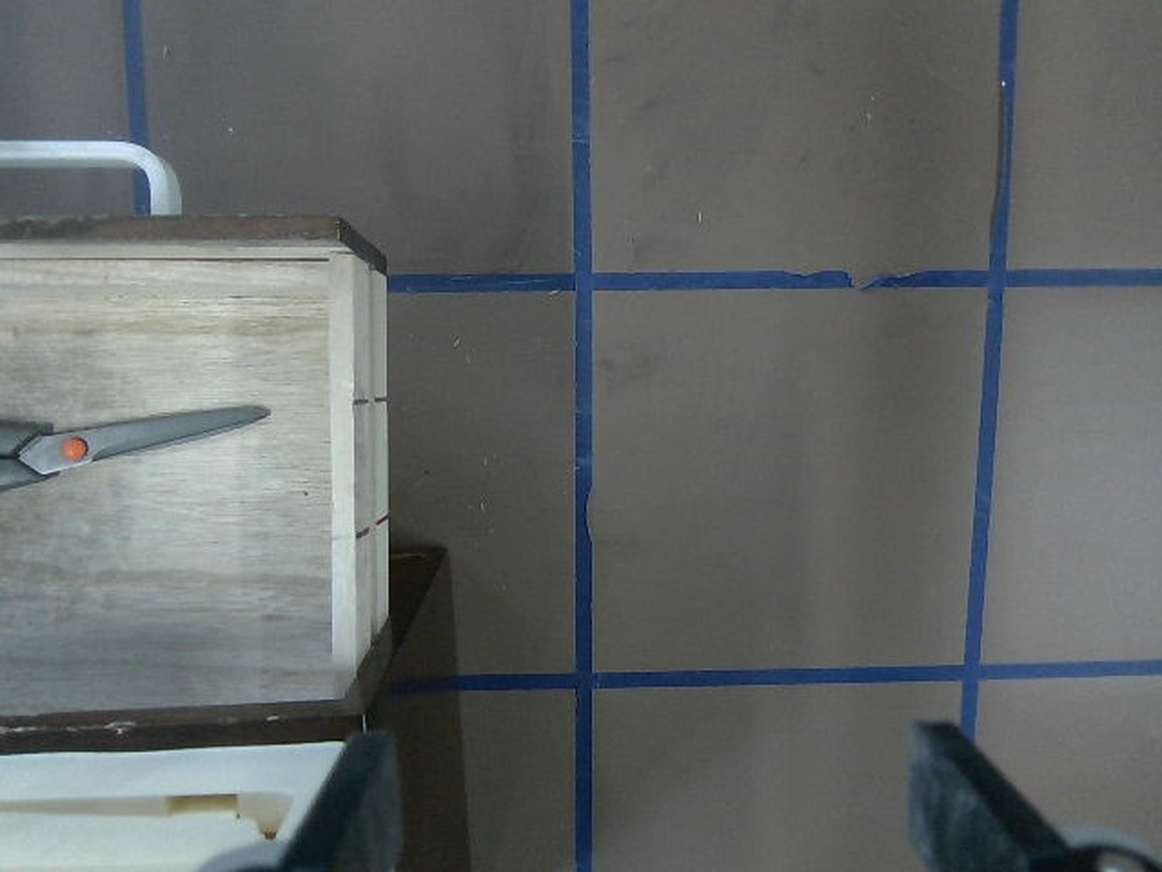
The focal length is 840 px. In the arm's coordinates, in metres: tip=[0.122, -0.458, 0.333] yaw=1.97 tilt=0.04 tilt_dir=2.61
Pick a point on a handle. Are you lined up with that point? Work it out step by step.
Handle: at (19, 153)
Where the gripper would land: (593, 491)
Error right in the picture: about -0.225 m
Error up in the picture: about 0.160 m
Picture right, in the arm's axes = (cos(yaw), sin(yaw)) = (cos(1.97), sin(1.97)) = (-0.389, 0.921)
Picture up, in the arm's axes = (-sin(yaw), cos(yaw)) = (-0.921, -0.389)
Move = error right * picture right + error up * picture up = -0.225 * (-0.389, 0.921) + 0.160 * (-0.921, -0.389) = (-0.060, -0.269) m
Target = tip + move = (0.122, -0.458) + (-0.060, -0.269) = (0.062, -0.727) m
Length of the move = sqrt((-0.060)^2 + (-0.269)^2) = 0.276 m
Lined up (within 0.02 m)? 0.276 >= 0.02, so no
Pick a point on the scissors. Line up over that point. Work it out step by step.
Scissors: at (39, 453)
Where the gripper would land: (593, 491)
Error right in the picture: about -0.241 m
Error up in the picture: about 0.041 m
Picture right, in the arm's axes = (cos(yaw), sin(yaw)) = (cos(1.97), sin(1.97)) = (-0.389, 0.921)
Picture up, in the arm's axes = (-sin(yaw), cos(yaw)) = (-0.921, -0.389)
Move = error right * picture right + error up * picture up = -0.241 * (-0.389, 0.921) + 0.041 * (-0.921, -0.389) = (0.056, -0.238) m
Target = tip + move = (0.122, -0.458) + (0.056, -0.238) = (0.178, -0.696) m
Length of the move = sqrt(0.056^2 + (-0.238)^2) = 0.244 m
Already lined up (within 0.02 m)? 0.244 >= 0.02, so no
